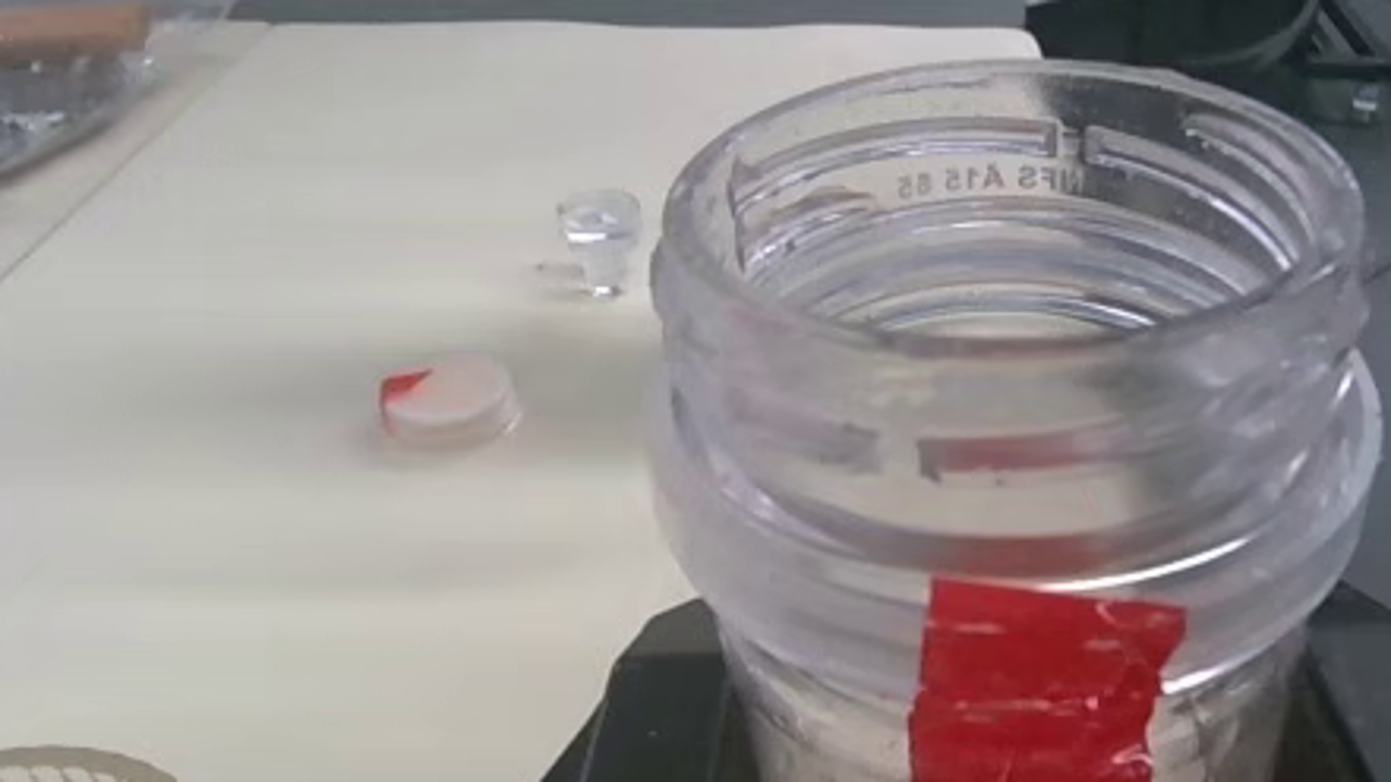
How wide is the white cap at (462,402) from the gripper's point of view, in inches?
1.5in
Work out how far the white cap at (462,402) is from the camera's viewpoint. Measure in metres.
0.358m
